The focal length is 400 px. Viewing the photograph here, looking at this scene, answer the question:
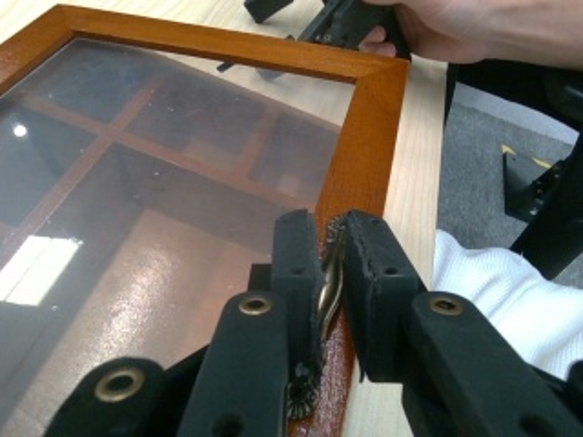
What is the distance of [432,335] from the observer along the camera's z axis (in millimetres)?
64

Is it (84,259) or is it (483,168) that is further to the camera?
(483,168)

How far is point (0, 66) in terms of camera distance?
8.07 inches

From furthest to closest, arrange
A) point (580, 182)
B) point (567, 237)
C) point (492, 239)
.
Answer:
point (492, 239)
point (567, 237)
point (580, 182)

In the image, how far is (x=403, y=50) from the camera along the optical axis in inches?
13.97

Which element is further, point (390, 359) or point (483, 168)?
point (483, 168)

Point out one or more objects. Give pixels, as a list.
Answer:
- small ornate metal clasp (327, 284)

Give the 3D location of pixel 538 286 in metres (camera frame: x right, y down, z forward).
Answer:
(0.201, 0.056, 0.320)

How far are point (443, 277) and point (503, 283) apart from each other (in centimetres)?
4.8

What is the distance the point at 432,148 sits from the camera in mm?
336

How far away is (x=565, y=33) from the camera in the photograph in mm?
297

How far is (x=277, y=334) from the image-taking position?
0.211 ft

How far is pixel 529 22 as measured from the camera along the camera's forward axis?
0.981 feet

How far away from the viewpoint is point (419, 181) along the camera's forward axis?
31.0 cm

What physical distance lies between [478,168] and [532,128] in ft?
1.726

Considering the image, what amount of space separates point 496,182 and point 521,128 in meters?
0.461

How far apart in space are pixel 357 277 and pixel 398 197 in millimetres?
220

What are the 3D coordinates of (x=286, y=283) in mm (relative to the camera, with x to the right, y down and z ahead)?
(-1, 13, 78)
